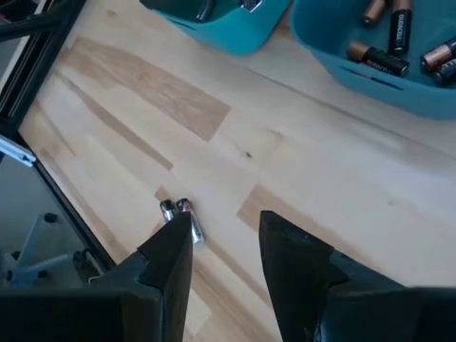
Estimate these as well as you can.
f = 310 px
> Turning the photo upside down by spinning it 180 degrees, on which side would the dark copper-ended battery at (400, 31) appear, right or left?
Left
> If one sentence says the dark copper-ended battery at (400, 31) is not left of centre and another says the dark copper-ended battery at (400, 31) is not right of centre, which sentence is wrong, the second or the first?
The second
